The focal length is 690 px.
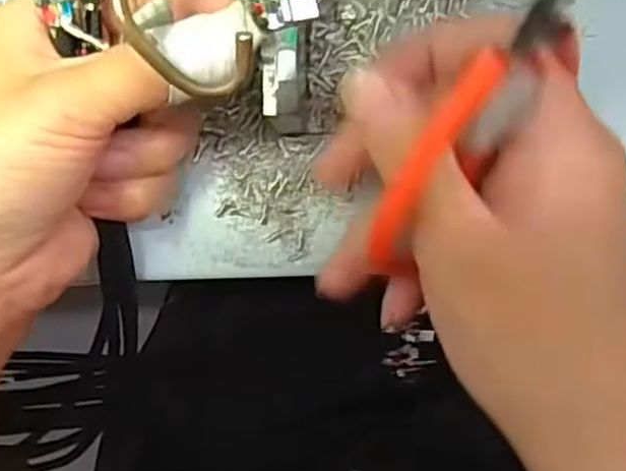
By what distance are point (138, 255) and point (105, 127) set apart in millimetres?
71

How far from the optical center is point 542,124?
161 millimetres

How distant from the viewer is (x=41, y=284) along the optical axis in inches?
7.39

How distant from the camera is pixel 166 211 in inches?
9.32

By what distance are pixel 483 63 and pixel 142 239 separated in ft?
0.450

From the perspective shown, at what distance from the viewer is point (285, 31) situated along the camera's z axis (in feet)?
0.627

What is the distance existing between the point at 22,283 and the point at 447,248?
0.366 feet

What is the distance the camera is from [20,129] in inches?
6.58

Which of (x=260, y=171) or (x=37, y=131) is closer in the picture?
(x=37, y=131)

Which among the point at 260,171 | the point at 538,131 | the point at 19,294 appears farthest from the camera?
the point at 260,171

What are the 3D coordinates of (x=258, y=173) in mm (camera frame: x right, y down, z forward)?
(-19, -21, 232)

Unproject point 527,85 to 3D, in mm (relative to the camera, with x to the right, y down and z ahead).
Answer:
(50, -35, 161)

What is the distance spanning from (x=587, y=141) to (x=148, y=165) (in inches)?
4.73

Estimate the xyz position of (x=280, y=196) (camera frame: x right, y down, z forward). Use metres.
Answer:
(-0.011, -0.013, 0.232)

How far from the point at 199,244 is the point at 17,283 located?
0.067 meters

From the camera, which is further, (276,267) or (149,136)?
(276,267)

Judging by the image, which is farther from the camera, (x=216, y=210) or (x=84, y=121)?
(x=216, y=210)

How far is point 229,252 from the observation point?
0.773 feet

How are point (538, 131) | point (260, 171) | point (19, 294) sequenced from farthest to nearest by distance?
point (260, 171) → point (19, 294) → point (538, 131)

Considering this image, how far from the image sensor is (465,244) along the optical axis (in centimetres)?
16.4

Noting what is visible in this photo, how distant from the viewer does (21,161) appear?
166 mm

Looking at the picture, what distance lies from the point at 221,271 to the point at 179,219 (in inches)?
0.90

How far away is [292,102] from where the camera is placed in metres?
0.195
